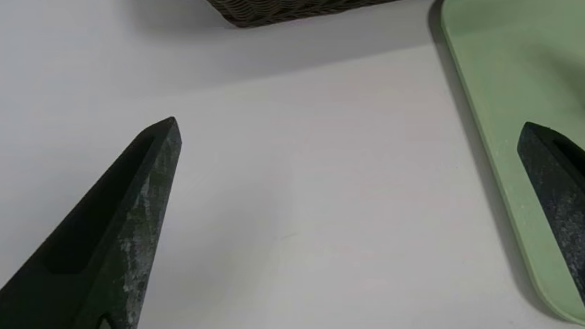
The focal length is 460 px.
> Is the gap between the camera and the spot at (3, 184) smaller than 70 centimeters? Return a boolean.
True
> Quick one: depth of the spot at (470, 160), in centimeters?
Approx. 32.3 centimeters.
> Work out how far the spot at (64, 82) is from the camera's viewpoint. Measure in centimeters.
Approx. 38.4 centimeters.
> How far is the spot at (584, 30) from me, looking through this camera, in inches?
Approx. 13.7 inches.
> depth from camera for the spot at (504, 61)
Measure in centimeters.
Approx. 34.4 centimeters.
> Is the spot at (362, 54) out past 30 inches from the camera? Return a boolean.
False
